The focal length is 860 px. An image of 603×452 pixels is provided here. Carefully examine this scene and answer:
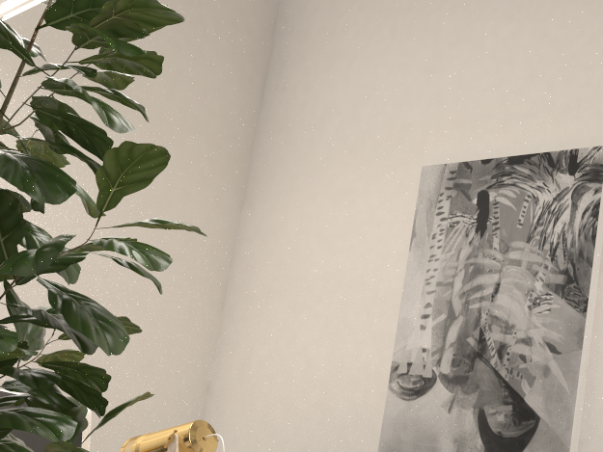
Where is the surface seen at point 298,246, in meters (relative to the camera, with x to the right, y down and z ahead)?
(-0.01, 0.09, 3.76)

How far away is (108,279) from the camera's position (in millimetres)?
3562

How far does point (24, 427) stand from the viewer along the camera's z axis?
2.54 feet

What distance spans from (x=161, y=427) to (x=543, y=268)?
182cm

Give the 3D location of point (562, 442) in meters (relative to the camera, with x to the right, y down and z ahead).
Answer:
(0.80, 0.67, 2.63)

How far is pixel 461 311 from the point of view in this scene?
3.02 m

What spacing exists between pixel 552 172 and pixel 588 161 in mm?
125

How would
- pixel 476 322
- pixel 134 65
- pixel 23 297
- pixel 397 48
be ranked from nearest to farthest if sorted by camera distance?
pixel 134 65 < pixel 476 322 < pixel 23 297 < pixel 397 48

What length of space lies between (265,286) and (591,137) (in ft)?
5.10

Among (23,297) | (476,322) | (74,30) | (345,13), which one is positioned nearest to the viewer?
(74,30)

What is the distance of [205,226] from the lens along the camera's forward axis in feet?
12.9

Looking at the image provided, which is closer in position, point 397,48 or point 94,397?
point 94,397

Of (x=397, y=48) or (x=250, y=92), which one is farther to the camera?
(x=250, y=92)

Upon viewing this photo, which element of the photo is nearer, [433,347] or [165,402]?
[433,347]

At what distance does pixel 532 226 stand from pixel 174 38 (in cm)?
184

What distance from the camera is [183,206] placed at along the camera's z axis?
386 centimetres

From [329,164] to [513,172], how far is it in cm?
96

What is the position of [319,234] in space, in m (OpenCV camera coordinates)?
(0.08, 0.04, 3.69)

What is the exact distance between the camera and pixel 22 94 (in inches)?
131

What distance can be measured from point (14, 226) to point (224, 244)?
126 inches

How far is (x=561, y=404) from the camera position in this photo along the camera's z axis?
267 centimetres

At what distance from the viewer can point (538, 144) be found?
3.06m

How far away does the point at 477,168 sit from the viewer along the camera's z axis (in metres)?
3.16
